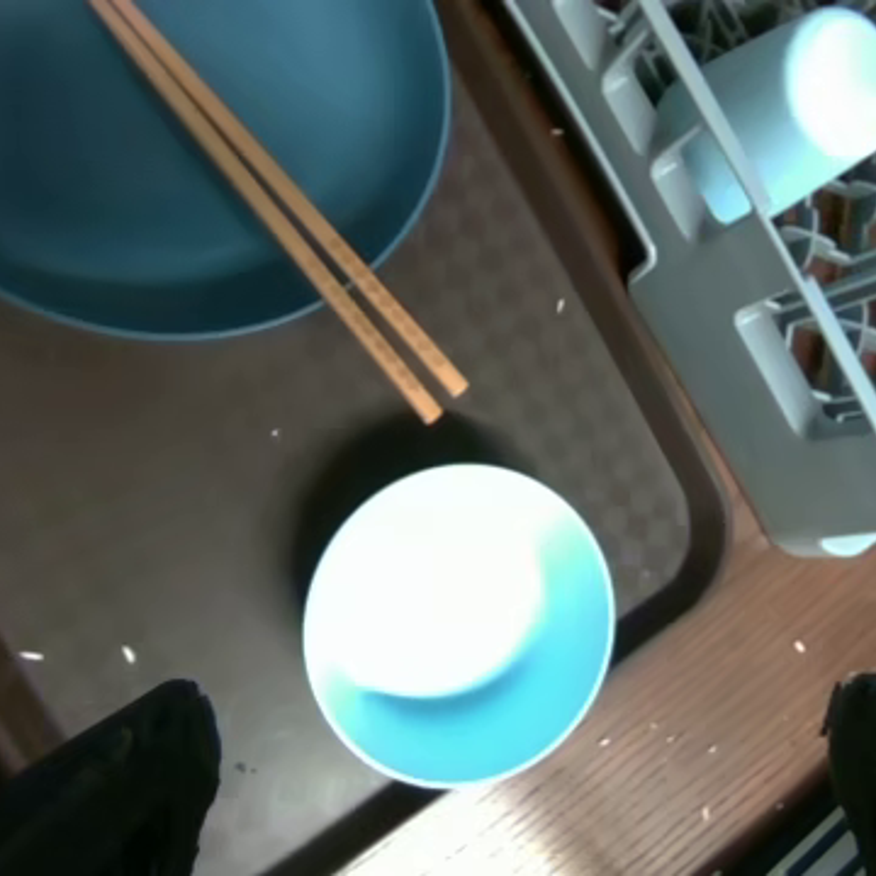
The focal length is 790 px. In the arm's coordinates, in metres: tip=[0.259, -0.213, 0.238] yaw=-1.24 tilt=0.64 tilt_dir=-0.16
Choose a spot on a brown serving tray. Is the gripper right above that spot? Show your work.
Brown serving tray: pixel (103, 485)
Going straight down, the gripper lands at: (322, 584)
Offset right in the picture ≈ -0.080 m
Offset up in the picture ≈ 0.035 m
Picture right, in the arm's axes = (cos(yaw), sin(yaw)) = (cos(-1.24), sin(-1.24)) = (0.325, -0.946)
Picture up, in the arm's axes = (-sin(yaw), cos(yaw)) = (0.946, 0.325)
Move = offset right · picture right + offset up · picture up = -0.080 · (0.325, -0.946) + 0.035 · (0.946, 0.325) = (0.007, 0.087) m
Target = tip + move = (0.259, -0.213) + (0.007, 0.087) = (0.266, -0.126) m
Distance to move = √(0.007² + 0.087²) = 0.087 m
Lined up (within 0.02 m)? 0.087 ≥ 0.02, so no
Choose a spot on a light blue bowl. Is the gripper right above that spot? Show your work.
Light blue bowl: pixel (453, 740)
Going straight down, the gripper lands at: (322, 584)
Offset right in the picture ≈ 0.057 m
Offset up in the picture ≈ -0.066 m
Picture right, in the arm's axes = (cos(yaw), sin(yaw)) = (cos(-1.24), sin(-1.24)) = (0.325, -0.946)
Picture up, in the arm's axes = (-sin(yaw), cos(yaw)) = (0.946, 0.325)
Move = offset right · picture right + offset up · picture up = 0.057 · (0.325, -0.946) + (-0.066) · (0.946, 0.325) = (-0.044, -0.075) m
Target = tip + move = (0.259, -0.213) + (-0.044, -0.075) = (0.215, -0.288) m
Distance to move = √((-0.044)² + (-0.075)²) = 0.087 m
Lined up (within 0.02 m)? 0.087 ≥ 0.02, so no
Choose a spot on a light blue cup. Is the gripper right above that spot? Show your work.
Light blue cup: pixel (453, 689)
Going straight down, the gripper lands at: (322, 584)
Offset right in the picture ≈ 0.061 m
Offset up in the picture ≈ -0.050 m
Picture right, in the arm's axes = (cos(yaw), sin(yaw)) = (cos(-1.24), sin(-1.24)) = (0.325, -0.946)
Picture up, in the arm's axes = (-sin(yaw), cos(yaw)) = (0.946, 0.325)
Move = offset right · picture right + offset up · picture up = 0.061 · (0.325, -0.946) + (-0.050) · (0.946, 0.325) = (-0.027, -0.074) m
Target = tip + move = (0.259, -0.213) + (-0.027, -0.074) = (0.232, -0.287) m
Distance to move = √((-0.027)² + (-0.074)²) = 0.079 m
Lined up (within 0.02 m)? 0.079 ≥ 0.02, so no
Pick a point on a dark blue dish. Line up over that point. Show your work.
Dark blue dish: pixel (20, 147)
Going straight down, the gripper lands at: (322, 584)
Offset right in the picture ≈ -0.115 m
Offset up in the picture ≈ 0.163 m
Picture right, in the arm's axes = (cos(yaw), sin(yaw)) = (cos(-1.24), sin(-1.24)) = (0.325, -0.946)
Picture up, in the arm's axes = (-sin(yaw), cos(yaw)) = (0.946, 0.325)
Move = offset right · picture right + offset up · picture up = -0.115 · (0.325, -0.946) + 0.163 · (0.946, 0.325) = (0.117, 0.162) m
Target = tip + move = (0.259, -0.213) + (0.117, 0.162) = (0.376, -0.051) m
Distance to move = √(0.117² + 0.162²) = 0.200 m
Lined up already (within 0.02 m)? 0.200 ≥ 0.02, so no
